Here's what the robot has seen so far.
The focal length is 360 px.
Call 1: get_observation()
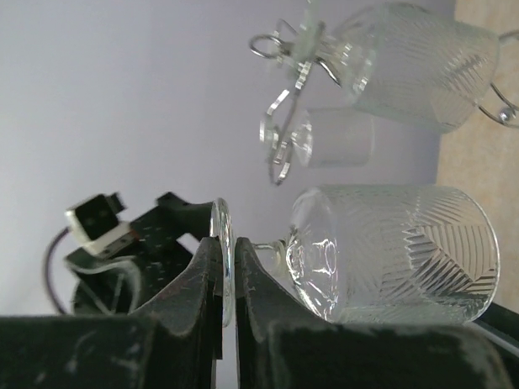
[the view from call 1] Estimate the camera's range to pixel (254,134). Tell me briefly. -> Maybe 73.8 cm.
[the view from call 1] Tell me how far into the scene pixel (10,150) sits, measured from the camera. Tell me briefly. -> Somewhere near 71.3 cm.
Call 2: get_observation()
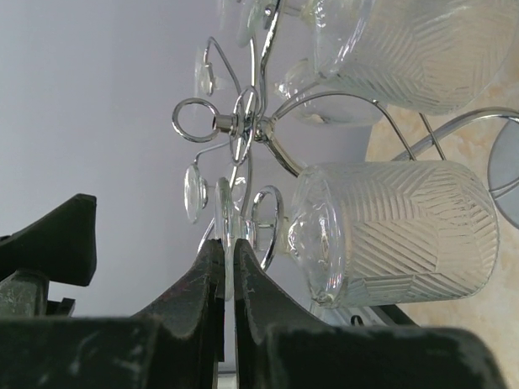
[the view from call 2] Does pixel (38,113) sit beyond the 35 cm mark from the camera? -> Yes
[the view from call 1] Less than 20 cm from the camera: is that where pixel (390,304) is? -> Yes
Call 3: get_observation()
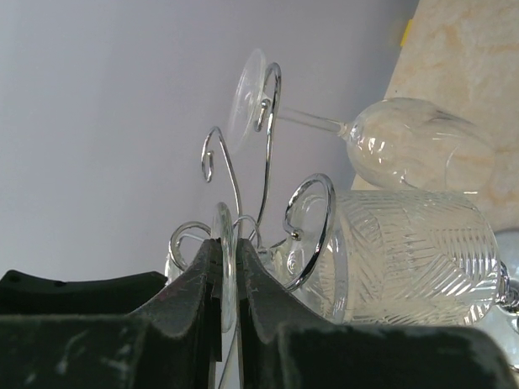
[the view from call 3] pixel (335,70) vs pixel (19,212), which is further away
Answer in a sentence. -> Pixel (335,70) lies farther out.
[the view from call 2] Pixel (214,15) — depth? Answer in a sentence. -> It's roughly 59.5 cm from the lens.
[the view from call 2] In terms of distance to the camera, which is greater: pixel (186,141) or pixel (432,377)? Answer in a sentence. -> Pixel (186,141) sits farther back.
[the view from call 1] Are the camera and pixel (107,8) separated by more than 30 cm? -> Yes
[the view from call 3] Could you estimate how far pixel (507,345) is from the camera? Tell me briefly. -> Depth: 37.0 cm.
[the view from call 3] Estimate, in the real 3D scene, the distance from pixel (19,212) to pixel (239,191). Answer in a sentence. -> My estimate is 36.4 cm.
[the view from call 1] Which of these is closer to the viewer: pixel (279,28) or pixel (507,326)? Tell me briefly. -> pixel (507,326)
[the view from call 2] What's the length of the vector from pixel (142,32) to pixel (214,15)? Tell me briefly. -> About 12.2 cm, straight-line.
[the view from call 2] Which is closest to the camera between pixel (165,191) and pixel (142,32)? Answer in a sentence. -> Pretty sure it's pixel (142,32).
